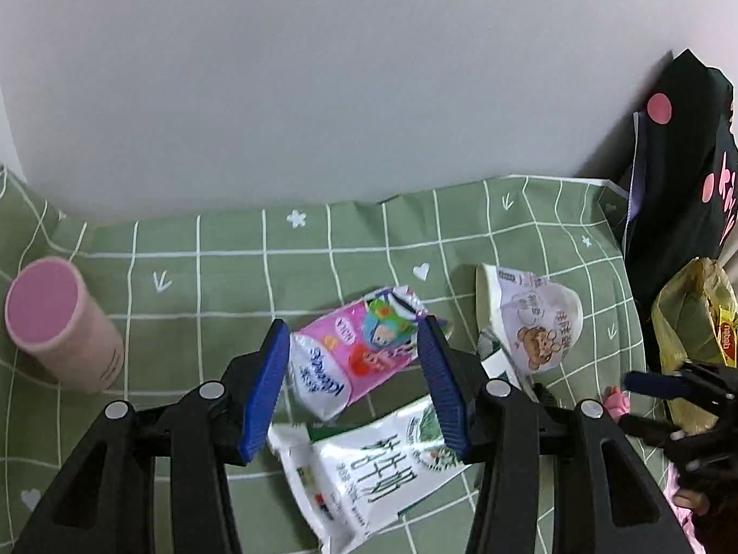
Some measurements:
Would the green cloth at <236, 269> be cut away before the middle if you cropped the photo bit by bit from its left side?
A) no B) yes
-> B
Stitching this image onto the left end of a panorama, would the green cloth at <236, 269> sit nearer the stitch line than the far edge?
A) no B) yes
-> A
